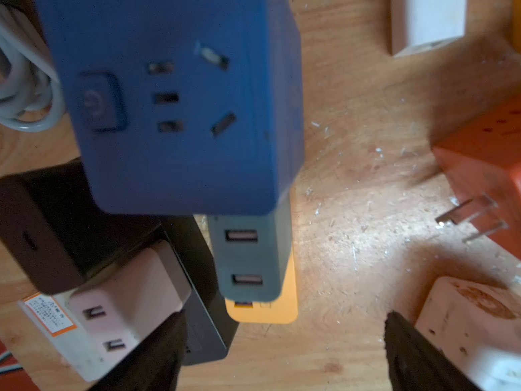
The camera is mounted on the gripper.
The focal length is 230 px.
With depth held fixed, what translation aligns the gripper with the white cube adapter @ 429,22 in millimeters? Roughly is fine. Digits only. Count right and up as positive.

67, 107

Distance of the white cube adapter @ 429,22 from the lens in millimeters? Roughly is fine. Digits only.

102

